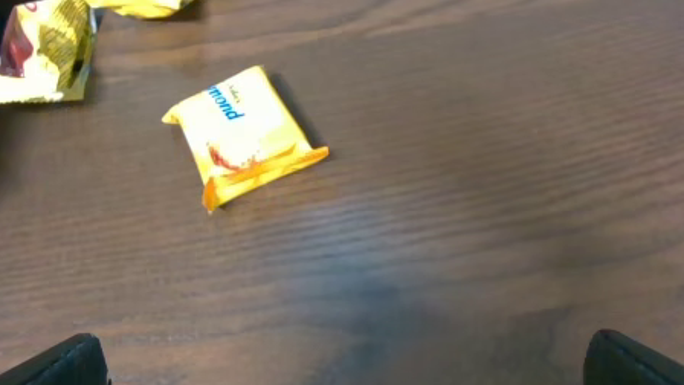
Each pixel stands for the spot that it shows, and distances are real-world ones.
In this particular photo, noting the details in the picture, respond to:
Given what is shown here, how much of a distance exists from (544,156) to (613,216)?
1.61 inches

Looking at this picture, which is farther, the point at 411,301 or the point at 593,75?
the point at 593,75

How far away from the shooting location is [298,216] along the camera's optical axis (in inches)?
9.10

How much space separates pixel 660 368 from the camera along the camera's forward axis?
0.076 m

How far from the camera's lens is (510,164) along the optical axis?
237 millimetres

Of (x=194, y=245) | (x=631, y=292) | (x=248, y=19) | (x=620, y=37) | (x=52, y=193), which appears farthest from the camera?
(x=248, y=19)

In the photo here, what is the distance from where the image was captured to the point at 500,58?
27.6 cm

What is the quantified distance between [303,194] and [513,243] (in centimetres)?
9.8

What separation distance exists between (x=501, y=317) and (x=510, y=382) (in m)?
0.025

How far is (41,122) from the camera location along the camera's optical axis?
11.02 inches

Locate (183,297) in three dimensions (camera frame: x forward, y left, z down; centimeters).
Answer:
(21.4, 6.8, 4.5)

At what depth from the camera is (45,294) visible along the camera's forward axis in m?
0.220

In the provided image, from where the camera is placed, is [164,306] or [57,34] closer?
[164,306]

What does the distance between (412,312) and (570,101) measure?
14.1 cm

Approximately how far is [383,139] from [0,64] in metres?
0.206

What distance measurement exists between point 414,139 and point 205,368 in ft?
0.469

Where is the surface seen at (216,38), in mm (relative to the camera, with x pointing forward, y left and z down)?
(307, 78, -96)

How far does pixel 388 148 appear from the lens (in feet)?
0.815

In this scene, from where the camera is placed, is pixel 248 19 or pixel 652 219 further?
pixel 248 19

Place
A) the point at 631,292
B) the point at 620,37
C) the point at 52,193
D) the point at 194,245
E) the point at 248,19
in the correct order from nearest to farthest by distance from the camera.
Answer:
1. the point at 631,292
2. the point at 194,245
3. the point at 52,193
4. the point at 620,37
5. the point at 248,19

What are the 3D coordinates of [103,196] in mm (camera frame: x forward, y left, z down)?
(247, 120, 2)

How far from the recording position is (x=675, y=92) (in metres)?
0.252

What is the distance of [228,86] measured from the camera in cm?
24.5
